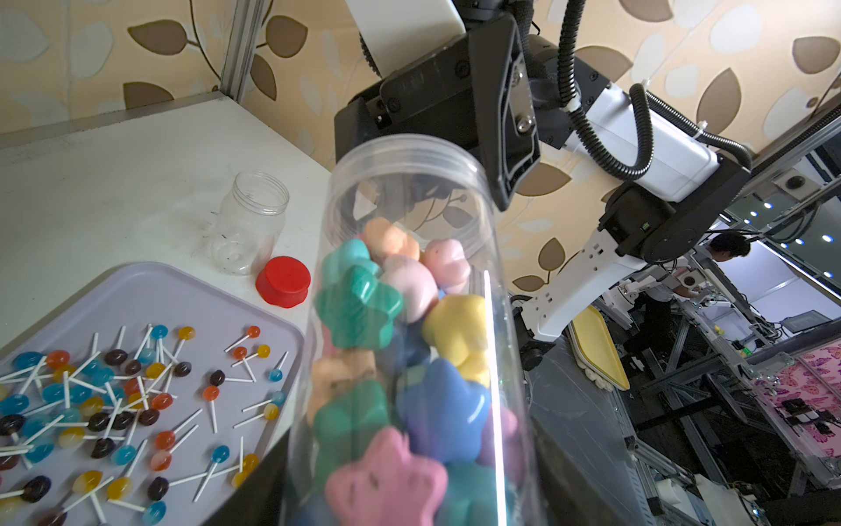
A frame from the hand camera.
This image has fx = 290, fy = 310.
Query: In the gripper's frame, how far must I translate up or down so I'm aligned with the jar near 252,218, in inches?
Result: down 1 inch
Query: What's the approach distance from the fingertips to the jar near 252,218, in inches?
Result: 11 inches
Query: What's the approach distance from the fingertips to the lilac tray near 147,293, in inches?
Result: 9 inches
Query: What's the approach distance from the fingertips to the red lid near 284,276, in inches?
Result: 12 inches
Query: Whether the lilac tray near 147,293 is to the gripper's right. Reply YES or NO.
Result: NO
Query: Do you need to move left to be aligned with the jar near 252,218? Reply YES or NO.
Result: YES
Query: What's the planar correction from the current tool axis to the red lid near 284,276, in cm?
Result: left 19 centimetres / down 12 centimetres
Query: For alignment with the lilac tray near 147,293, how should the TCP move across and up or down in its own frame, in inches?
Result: left 12 inches / down 4 inches
